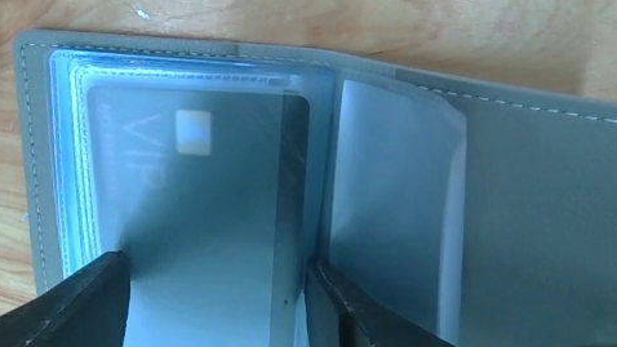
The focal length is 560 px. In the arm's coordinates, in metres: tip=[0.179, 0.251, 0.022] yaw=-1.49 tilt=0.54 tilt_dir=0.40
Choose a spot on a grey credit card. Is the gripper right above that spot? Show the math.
Grey credit card: at (213, 204)
Where the gripper would land: (215, 267)
Error right in the picture ≈ 0.002 m
Error up in the picture ≈ 0.020 m
Picture right, in the arm's axes = (cos(yaw), sin(yaw)) = (cos(-1.49), sin(-1.49)) = (0.081, -0.997)
Picture up, in the arm's axes = (-sin(yaw), cos(yaw)) = (0.997, 0.081)
Move = error right × picture right + error up × picture up = 0.002 × (0.081, -0.997) + 0.020 × (0.997, 0.081) = (0.020, 0.000) m
Target = tip + move = (0.179, 0.251) + (0.020, 0.000) = (0.199, 0.251) m
Length of the move = √(0.020² + 0.000²) = 0.02000 m
Lined up (within 0.02 m)? 0.02000 ≥ 0.02, so no
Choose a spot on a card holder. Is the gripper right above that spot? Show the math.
Card holder: at (573, 218)
Where the gripper would land: (215, 267)
Error right in the picture ≈ 0.076 m
Error up in the picture ≈ 0.029 m
Picture right, in the arm's axes = (cos(yaw), sin(yaw)) = (cos(-1.49), sin(-1.49)) = (0.081, -0.997)
Picture up, in the arm's axes = (-sin(yaw), cos(yaw)) = (0.997, 0.081)
Move = error right × picture right + error up × picture up = 0.076 × (0.081, -0.997) + 0.029 × (0.997, 0.081) = (0.035, -0.073) m
Target = tip + move = (0.179, 0.251) + (0.035, -0.073) = (0.214, 0.178) m
Length of the move = √(0.035² + (-0.073)²) = 0.081 m
Lined up (within 0.02 m)? 0.081 ≥ 0.02, so no
